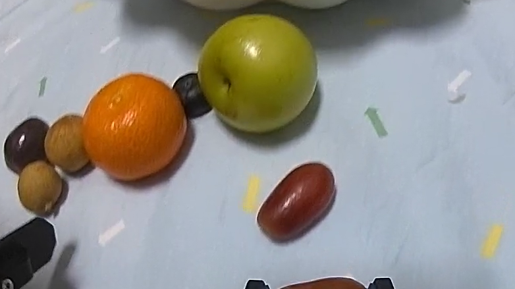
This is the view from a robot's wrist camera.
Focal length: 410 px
If the photo were rotated 180 degrees, which side of the red oblong fruit at (302, 197) would the small dark fruit at (185, 87) be on, right or left?
1. left
2. right

2

If the image were spun half a turn in its own plane, would the small dark fruit at (185, 87) lie to the right or left of the red oblong fruit at (302, 197)?
1. left
2. right

2

